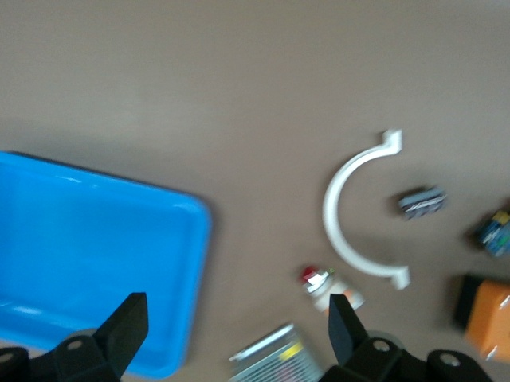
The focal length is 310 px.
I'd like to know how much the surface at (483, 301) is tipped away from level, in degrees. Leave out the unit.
84

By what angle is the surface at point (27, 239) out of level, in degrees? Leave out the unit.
1

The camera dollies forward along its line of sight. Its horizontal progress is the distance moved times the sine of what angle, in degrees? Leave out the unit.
9

